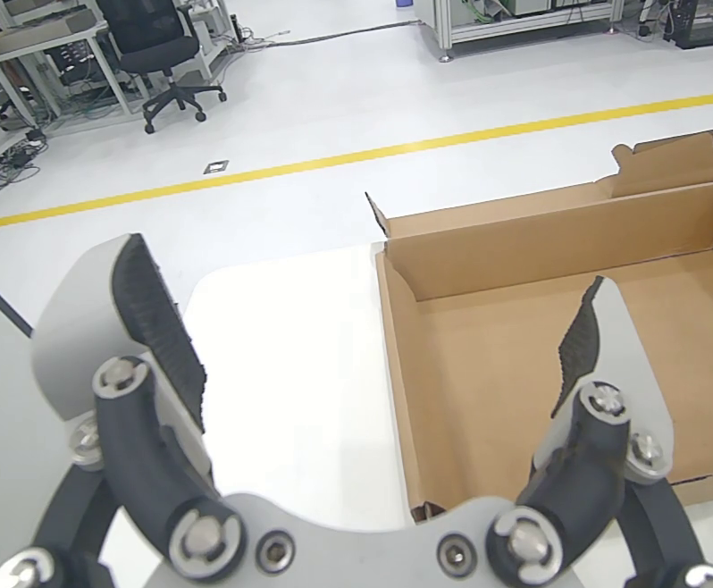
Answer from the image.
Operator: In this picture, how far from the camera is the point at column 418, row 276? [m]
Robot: I'd say 0.396 m.
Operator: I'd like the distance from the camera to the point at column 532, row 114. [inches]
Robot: Close to 81.7 in.
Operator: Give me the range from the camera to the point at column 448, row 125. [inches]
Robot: It's 84.7 in away.
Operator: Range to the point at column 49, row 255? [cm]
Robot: About 197.6 cm from the camera.
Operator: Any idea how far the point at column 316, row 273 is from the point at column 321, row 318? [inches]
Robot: My estimate is 2.7 in.
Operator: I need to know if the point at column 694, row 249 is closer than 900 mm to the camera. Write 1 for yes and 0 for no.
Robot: 1
